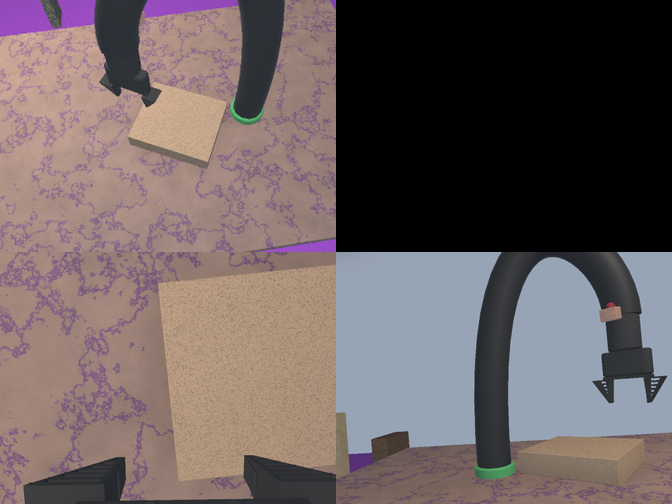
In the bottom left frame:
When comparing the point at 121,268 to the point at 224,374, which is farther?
the point at 121,268

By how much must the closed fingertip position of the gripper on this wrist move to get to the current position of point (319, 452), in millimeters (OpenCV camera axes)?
(133, 16, 93)

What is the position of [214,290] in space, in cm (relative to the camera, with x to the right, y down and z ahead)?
(4.0, -7.5, 23.7)

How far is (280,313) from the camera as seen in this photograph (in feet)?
0.79

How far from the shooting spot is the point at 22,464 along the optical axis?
306 mm

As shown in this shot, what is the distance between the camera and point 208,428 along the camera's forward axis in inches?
10.08

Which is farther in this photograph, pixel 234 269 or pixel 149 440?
pixel 149 440

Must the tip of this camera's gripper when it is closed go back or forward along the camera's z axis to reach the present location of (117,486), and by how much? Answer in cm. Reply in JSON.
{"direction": "back", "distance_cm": 2.1}

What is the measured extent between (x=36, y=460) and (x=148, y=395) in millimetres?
143

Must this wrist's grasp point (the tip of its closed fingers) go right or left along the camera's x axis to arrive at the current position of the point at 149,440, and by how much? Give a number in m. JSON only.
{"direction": "left", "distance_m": 0.031}

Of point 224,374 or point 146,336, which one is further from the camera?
point 146,336

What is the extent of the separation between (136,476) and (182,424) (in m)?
0.10

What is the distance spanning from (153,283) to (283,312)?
0.419 ft

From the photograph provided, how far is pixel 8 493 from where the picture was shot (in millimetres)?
311

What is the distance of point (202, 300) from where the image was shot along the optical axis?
23.8 cm

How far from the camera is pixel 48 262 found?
275mm

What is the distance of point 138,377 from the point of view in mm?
294

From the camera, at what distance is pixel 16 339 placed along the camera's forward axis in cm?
28.5

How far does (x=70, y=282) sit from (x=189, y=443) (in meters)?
0.20

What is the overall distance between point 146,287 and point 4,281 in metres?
0.14

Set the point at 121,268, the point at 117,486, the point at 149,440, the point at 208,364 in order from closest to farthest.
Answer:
the point at 117,486, the point at 208,364, the point at 121,268, the point at 149,440

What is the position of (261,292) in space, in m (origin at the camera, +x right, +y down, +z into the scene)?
(0.080, -0.074, 0.238)

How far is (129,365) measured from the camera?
0.29 meters

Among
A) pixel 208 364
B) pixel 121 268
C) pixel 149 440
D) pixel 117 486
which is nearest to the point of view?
pixel 117 486

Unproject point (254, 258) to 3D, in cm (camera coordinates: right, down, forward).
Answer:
(8.7, -12.0, 27.8)

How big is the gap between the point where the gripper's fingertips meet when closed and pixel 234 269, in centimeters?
20.6

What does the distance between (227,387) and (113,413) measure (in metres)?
0.13
